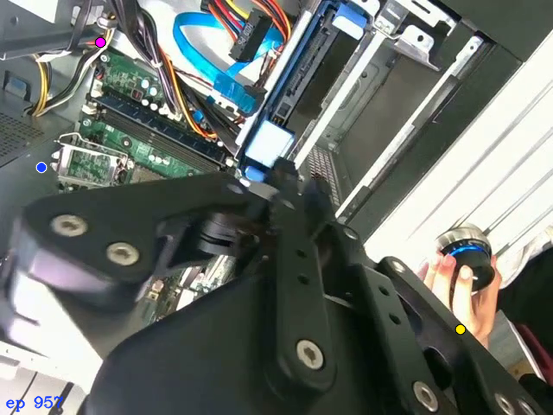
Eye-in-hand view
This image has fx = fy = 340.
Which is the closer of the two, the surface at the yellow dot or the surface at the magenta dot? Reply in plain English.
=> Between the surface at the magenta dot and the surface at the yellow dot, the nearer to the camera turns out to be the surface at the yellow dot.
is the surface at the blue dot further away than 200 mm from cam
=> yes
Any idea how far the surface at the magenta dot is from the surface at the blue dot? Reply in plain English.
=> The real-world distance between the surface at the magenta dot and the surface at the blue dot is approximately 138 mm.
